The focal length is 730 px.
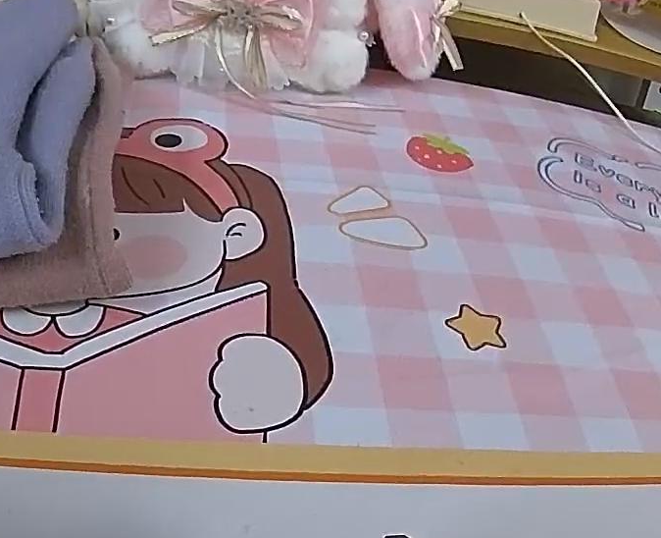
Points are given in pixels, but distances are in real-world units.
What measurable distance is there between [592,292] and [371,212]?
0.110 meters

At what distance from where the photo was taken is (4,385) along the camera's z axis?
224 mm

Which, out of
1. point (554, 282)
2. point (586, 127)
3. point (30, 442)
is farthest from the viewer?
point (586, 127)

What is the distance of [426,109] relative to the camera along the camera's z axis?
0.443m

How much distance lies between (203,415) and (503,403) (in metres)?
0.110

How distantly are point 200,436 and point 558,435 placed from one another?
0.424 feet

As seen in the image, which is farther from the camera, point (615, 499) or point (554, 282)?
point (554, 282)

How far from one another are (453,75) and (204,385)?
0.335 meters

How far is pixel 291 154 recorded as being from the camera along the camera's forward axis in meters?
0.371

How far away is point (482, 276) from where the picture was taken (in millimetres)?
318

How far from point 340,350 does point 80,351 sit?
3.67 inches

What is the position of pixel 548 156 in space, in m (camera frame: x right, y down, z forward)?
(0.133, -0.069, 0.427)

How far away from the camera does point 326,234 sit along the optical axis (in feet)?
1.056

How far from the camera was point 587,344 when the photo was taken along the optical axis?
0.298 meters

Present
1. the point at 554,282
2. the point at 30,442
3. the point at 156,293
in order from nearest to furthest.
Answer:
1. the point at 30,442
2. the point at 156,293
3. the point at 554,282

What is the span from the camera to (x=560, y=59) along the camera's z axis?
51.7 cm

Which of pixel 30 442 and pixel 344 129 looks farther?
pixel 344 129

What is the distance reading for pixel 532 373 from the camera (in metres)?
0.276

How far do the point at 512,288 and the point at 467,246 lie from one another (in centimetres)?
3.0

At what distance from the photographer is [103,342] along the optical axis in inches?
9.78

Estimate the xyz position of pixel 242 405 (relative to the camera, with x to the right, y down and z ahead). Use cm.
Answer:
(-2.9, 4.5, 23.7)

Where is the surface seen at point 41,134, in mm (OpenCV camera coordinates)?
(-106, -53, 259)

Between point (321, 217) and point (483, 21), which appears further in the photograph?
point (483, 21)
